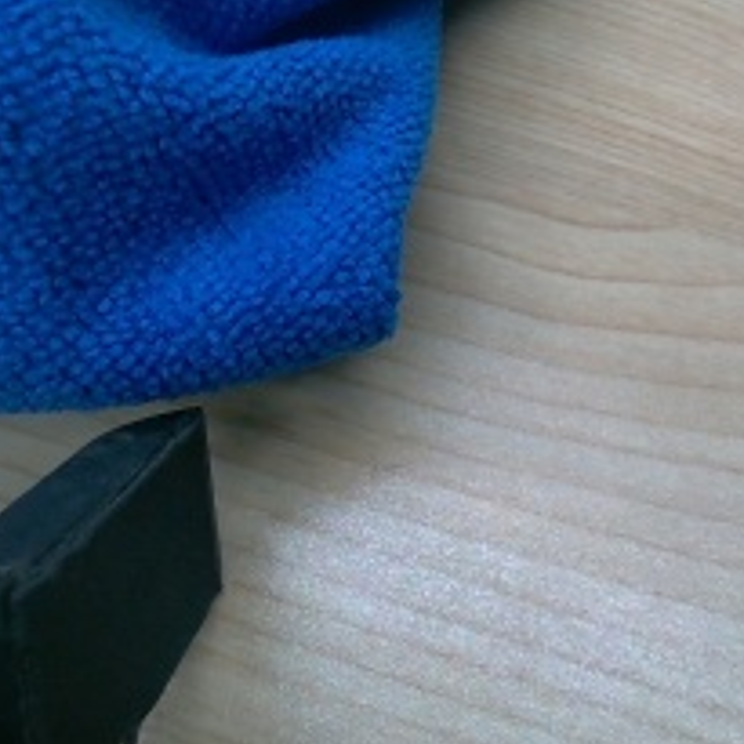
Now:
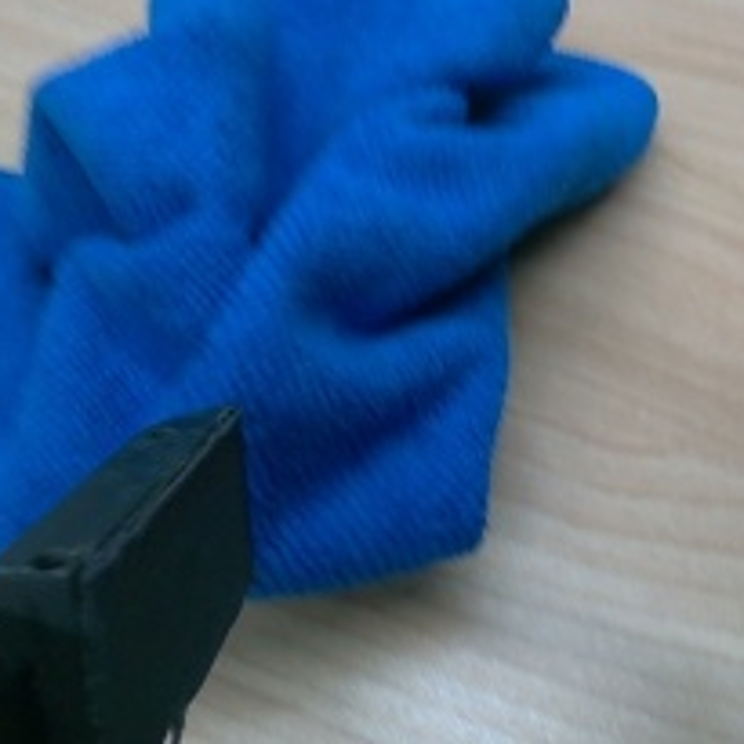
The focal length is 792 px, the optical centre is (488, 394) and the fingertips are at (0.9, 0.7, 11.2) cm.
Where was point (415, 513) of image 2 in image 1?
[293, 279]
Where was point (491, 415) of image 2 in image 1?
[405, 156]
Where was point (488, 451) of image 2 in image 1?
[400, 204]
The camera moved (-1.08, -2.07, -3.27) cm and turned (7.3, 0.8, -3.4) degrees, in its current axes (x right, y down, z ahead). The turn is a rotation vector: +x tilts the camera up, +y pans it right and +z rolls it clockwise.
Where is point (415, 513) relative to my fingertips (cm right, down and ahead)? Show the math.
Match in image 1: (293, 279)
Lens distortion: small
Without the rotation = (293, 279) rotated by (-7.3, -0.8, 3.4) degrees = (288, 369)
Disparity in y = 369 - 513 = -144 px
Pixels from centre = 369 - 394 = -25 px
Depth = (focal length * move down - pixels from centre * move ahead) / disparity = (792 * (-2.07) - (-25) * (-3.27)) / (-144) = (-1639.44 - 81.75) / (-144) = -1721.19 / (-144) = 12.0 cm
Right of the camera = (x - centre x) * depth / focal length = (415 - 488) * 12.0 / 792 = -1.1 cm
Down from the camera = (y - centre y) * depth / focal length = (513 - 394) * 12.0 / 792 = 1.8 cm
Offset = (right, down, depth) - fingertips = (-1.1, 1.8, 12.0) - (0.9, 0.7, 11.2) = (-2.0, 1.1, 0.8) cm
Would the fingertips close on that exact spot? maybe
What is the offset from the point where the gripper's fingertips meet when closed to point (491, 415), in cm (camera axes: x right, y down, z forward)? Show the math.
Match in image 1: (405, 156)
Lens distortion: small
Without the rotation = (405, 156) rotated by (-7.3, -0.8, 3.4) degrees = (407, 258)
Disparity in y = 258 - 415 = -157 px
Pixels from centre = 258 - 394 = -136 px
Depth = (focal length * move down - pixels from centre * move ahead) / disparity = (792 * (-2.07) - (-136) * (-3.27)) / (-157) = (-1639.44 - 444.72) / (-157) = -2084.16 / (-157) = 13.3 cm
Right of the camera = (x - centre x) * depth / focal length = (491 - 488) * 13.3 / 792 = 0.1 cm
Down from the camera = (y - centre y) * depth / focal length = (415 - 394) * 13.3 / 792 = 0.4 cm
Offset = (right, down, depth) - fingertips = (0.1, 0.4, 13.3) - (0.9, 0.7, 11.2) = (-0.8, -0.3, 2.1) cm
Would the fingertips close on that exact spot? no
